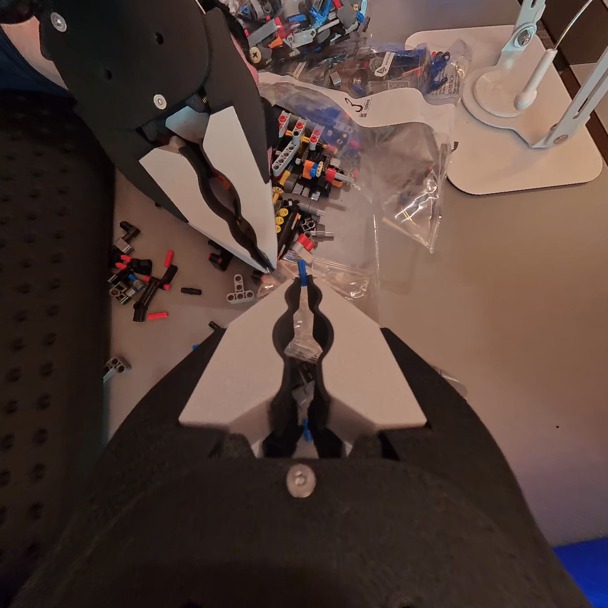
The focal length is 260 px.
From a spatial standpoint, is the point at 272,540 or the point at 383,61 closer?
the point at 272,540

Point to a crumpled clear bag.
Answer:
[342, 280]

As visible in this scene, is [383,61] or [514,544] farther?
[383,61]

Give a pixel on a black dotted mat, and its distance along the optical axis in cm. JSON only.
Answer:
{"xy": [49, 262], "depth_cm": 20.1}

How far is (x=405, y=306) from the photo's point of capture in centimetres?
22.6

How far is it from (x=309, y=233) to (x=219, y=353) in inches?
6.63

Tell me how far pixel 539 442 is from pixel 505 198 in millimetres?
223

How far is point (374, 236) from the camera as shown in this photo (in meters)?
0.242

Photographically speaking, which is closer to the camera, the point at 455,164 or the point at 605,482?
the point at 605,482

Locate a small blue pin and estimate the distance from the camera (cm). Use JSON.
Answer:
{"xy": [301, 269], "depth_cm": 15.5}

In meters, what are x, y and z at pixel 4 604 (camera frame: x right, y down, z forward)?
(-0.173, 0.173, 0.147)

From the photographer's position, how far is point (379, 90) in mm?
254

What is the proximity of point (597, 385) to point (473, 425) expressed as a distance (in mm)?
255

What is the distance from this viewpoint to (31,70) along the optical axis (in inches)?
8.20

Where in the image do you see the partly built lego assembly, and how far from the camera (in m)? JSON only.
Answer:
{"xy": [306, 171], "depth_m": 0.228}

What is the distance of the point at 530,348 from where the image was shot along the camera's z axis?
21.9 cm

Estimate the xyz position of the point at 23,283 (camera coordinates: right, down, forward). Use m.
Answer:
(-0.216, -0.016, 0.197)

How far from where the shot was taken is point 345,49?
0.921ft

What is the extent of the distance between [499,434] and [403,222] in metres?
0.184

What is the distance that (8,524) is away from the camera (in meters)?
0.158

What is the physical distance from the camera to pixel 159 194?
155 millimetres
